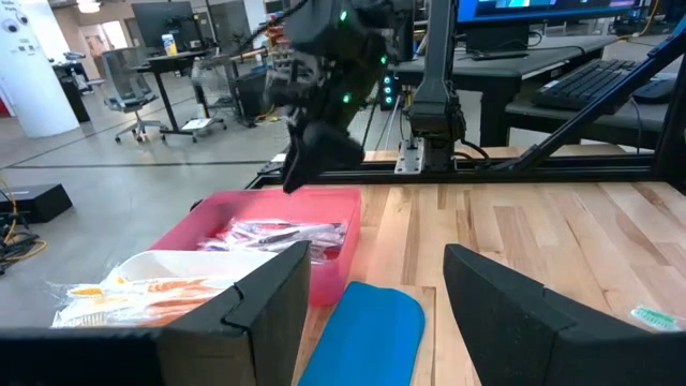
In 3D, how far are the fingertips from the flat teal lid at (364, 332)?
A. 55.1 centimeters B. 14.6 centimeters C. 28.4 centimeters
C
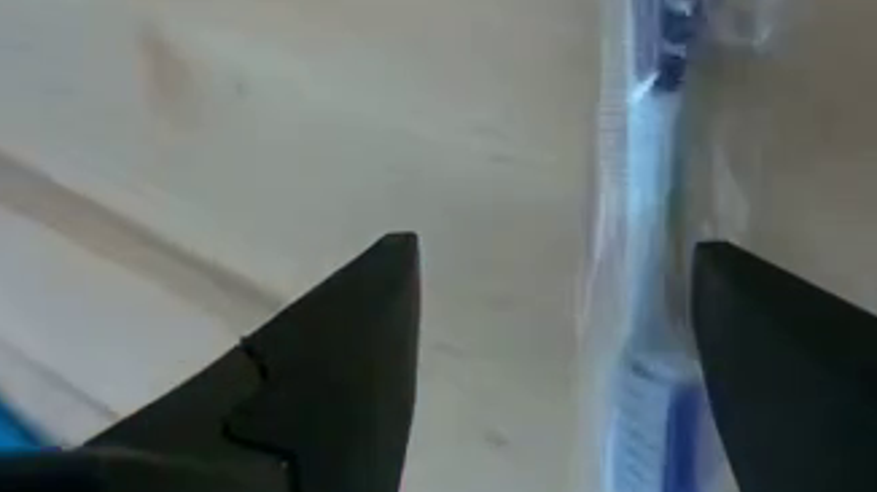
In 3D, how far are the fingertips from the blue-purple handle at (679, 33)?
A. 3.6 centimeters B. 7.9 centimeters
A
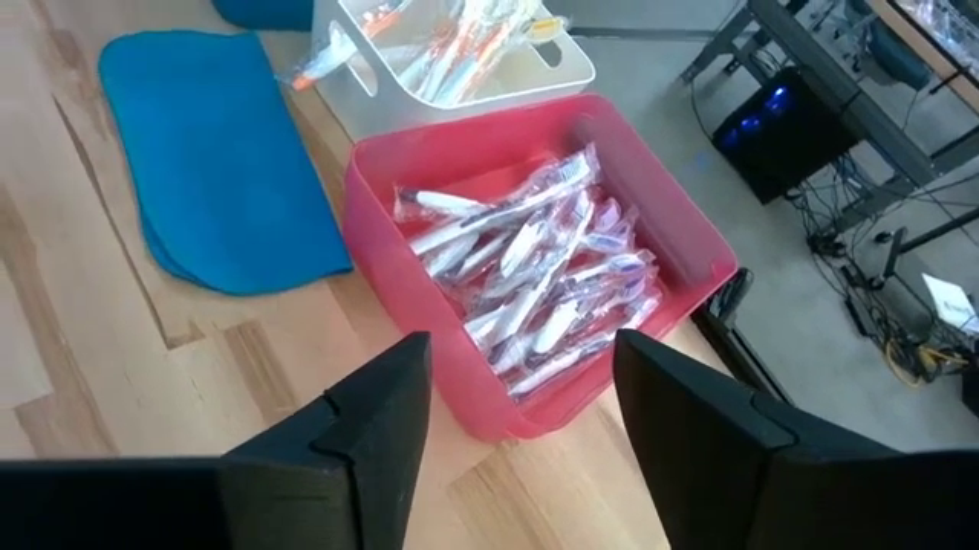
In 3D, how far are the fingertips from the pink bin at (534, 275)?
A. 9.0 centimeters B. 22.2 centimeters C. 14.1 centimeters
B
